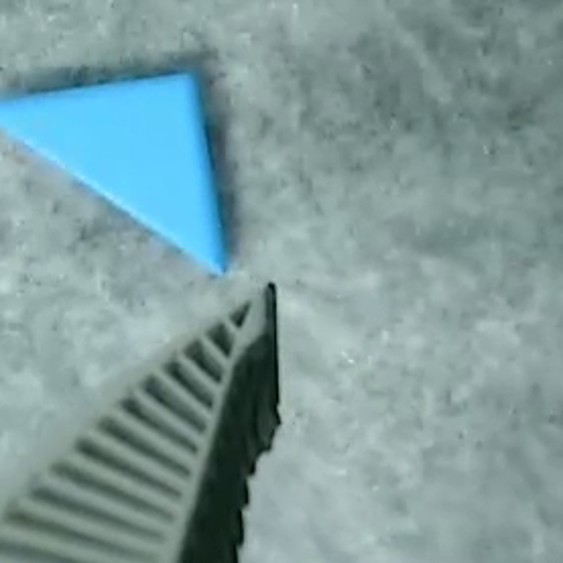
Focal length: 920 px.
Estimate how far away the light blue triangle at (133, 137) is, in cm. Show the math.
Physical size ≈ 2.2 cm
Opposite edges: (97, 193), (175, 75)
Size in pixels = √((175 - 97)² + (193 - 75)²) = 141 px
Depth = focal length · physical size / size in pixels = 920 · 2.2 / 141 = 14.4 cm
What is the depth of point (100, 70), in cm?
14.8
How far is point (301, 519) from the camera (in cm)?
16.4
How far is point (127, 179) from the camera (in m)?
0.144
